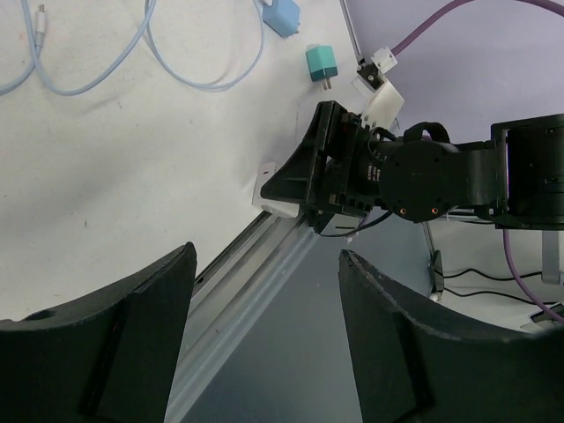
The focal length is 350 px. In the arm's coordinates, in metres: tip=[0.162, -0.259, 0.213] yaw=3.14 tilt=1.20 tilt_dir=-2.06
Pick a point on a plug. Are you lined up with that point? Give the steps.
Plug: at (322, 63)
Where the gripper would land if lowered vertically: (85, 246)
Error right in the picture ≈ 0.295 m
Error up in the picture ≈ 0.267 m
Picture right, in the arm's axes = (cos(yaw), sin(yaw)) = (cos(3.14), sin(3.14)) = (-1.000, 0.002)
Picture up, in the arm's axes = (-sin(yaw), cos(yaw)) = (-0.002, -1.000)
Move = error right × picture right + error up × picture up = 0.295 × (-1.000, 0.002) + 0.267 × (-0.002, -1.000) = (-0.296, -0.266) m
New position = tip + move = (0.162, -0.259) + (-0.296, -0.266) = (-0.134, -0.525) m
Length of the move = √((-0.296)² + (-0.266)²) = 0.398 m
Lined up (within 0.02 m)? 0.398 ≥ 0.02, so no
